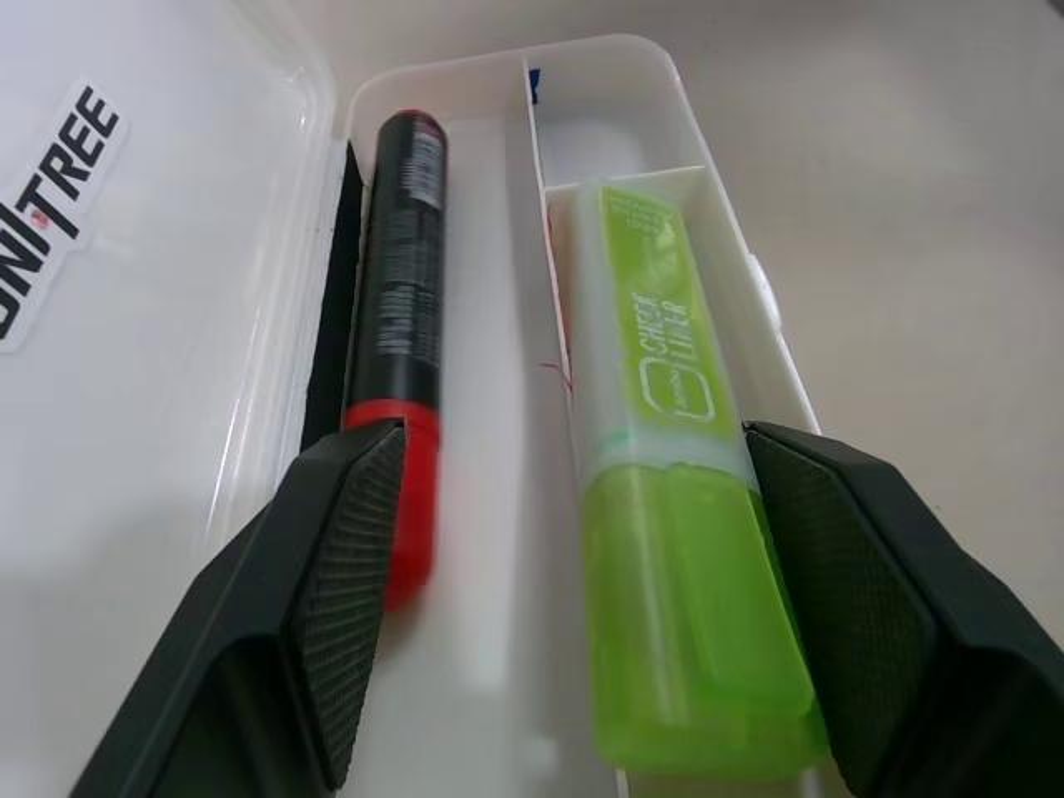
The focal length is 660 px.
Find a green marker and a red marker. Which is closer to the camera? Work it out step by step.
Green marker: pixel (700, 677), depth ≈ 7.0 cm
Red marker: pixel (393, 374), depth ≈ 11.6 cm
Depths: 7.0 < 11.6
Answer: green marker
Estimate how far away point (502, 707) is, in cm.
9.7
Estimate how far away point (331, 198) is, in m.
0.151
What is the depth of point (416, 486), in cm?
10.7
